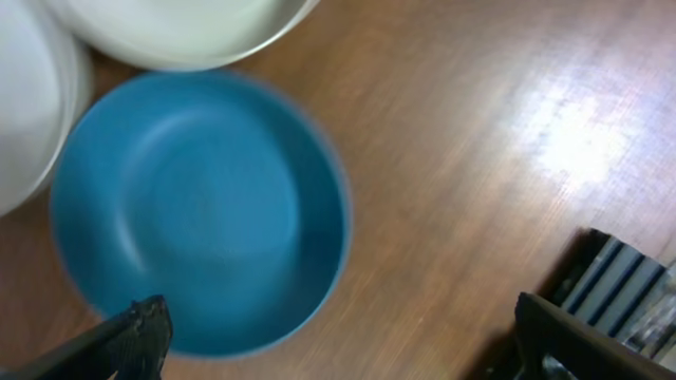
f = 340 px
1. how far r the fingers from the blue bowl at (203,220)
In inches, please.
8.4 inches.
2. Can you tell me the distance from the gripper's fingers to the white bowl at (165,35)? In inches, please.
10.1 inches.
